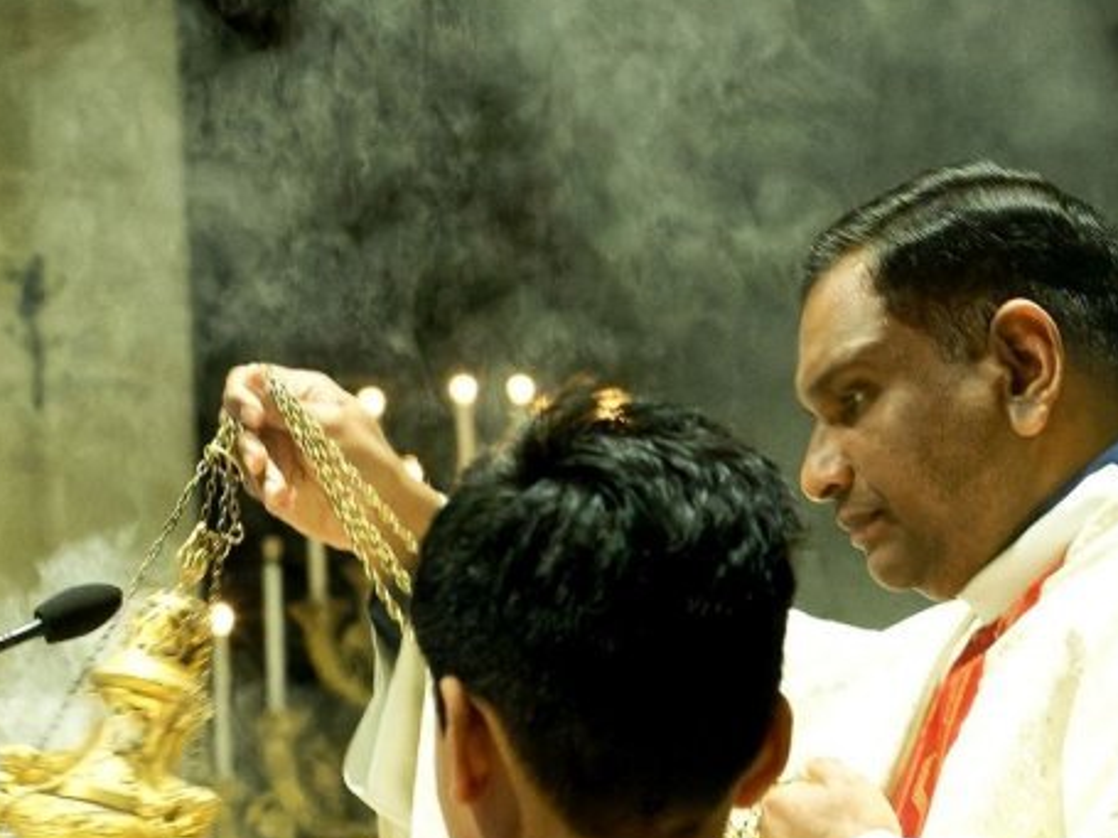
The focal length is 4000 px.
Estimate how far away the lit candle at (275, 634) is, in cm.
748.4
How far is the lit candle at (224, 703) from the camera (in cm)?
758.6
